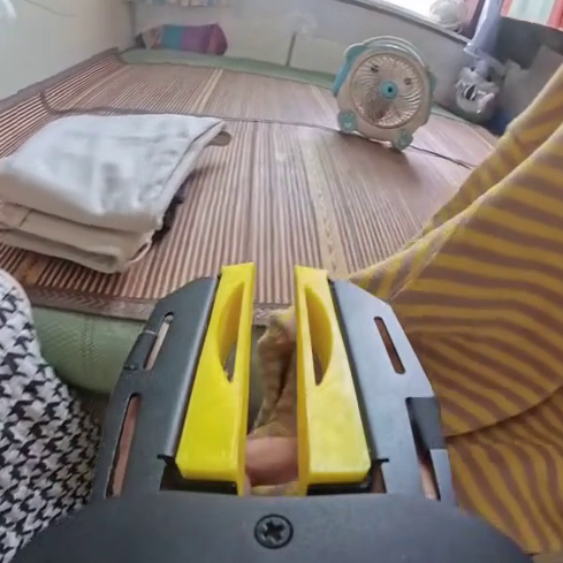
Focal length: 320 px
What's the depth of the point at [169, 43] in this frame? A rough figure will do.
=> 174 centimeters
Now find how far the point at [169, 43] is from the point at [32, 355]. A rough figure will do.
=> 223 centimeters
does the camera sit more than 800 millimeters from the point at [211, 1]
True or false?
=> true
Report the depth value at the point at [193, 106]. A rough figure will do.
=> 108 centimeters
